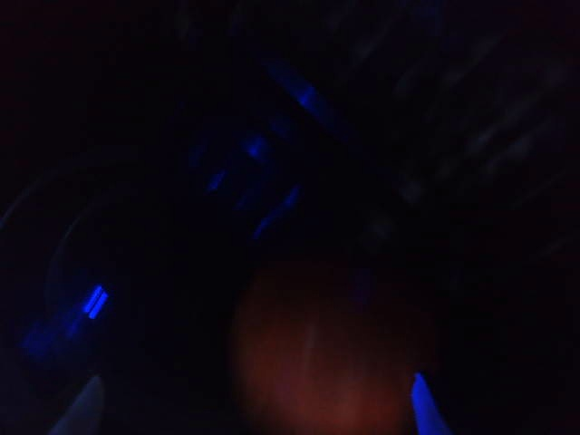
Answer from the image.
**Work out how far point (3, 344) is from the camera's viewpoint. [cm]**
Depth: 12cm.

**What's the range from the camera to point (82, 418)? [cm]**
I'd estimate 8cm.

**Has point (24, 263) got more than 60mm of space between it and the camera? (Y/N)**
Y

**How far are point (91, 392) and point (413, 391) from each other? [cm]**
Around 7cm.

